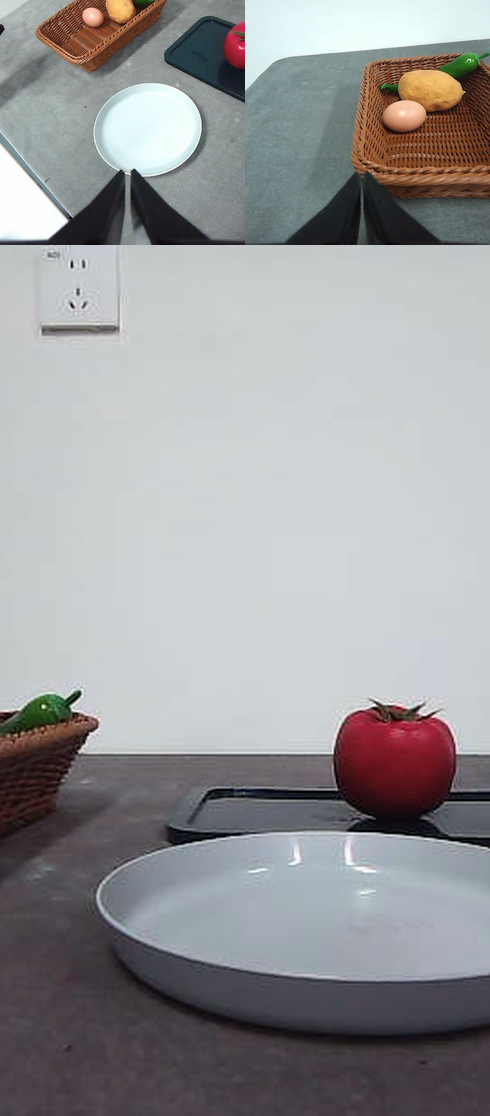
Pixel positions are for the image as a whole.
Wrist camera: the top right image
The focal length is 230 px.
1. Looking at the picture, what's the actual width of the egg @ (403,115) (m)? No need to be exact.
0.06 m
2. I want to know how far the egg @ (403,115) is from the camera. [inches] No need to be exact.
12 in
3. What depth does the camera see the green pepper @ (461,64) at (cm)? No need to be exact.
37 cm
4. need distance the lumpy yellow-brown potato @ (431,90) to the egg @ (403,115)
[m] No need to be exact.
0.06 m
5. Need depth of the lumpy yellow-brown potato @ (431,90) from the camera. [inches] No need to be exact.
13 in
